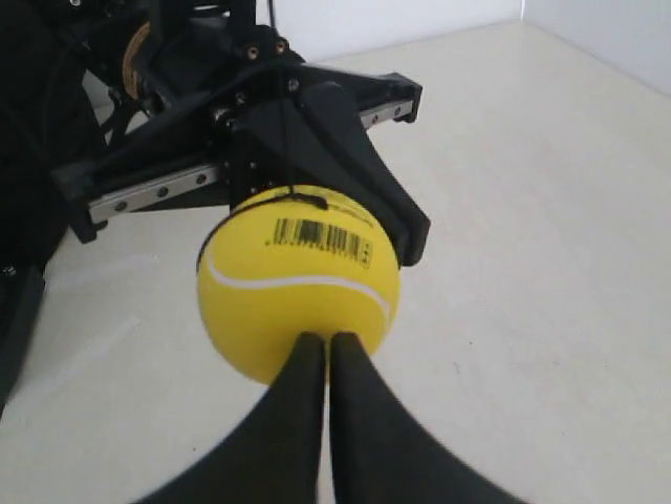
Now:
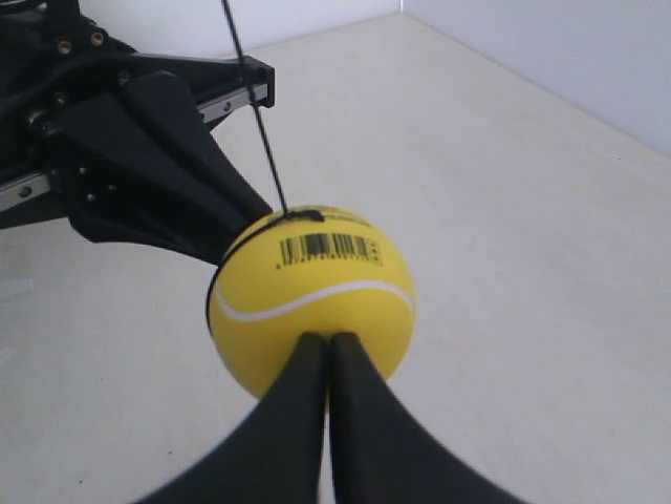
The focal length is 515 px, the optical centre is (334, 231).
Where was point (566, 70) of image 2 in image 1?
out of view
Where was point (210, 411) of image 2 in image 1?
hidden
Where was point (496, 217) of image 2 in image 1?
[623, 239]
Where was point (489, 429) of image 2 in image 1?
[608, 463]
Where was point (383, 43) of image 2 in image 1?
[501, 50]
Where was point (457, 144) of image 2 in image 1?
[580, 158]
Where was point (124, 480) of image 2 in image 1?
hidden
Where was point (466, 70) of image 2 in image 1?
[591, 82]
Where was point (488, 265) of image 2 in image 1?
[612, 289]
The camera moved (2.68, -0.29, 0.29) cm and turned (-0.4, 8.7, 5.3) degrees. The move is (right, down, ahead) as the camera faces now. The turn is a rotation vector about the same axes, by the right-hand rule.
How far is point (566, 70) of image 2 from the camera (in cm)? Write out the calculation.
Match in image 1: out of view, so can't triangulate
Depth by eye ≈ 57.1 cm
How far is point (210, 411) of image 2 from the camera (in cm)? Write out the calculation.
Match in image 1: hidden, so can't triangulate
Depth by eye ≈ 33.4 cm
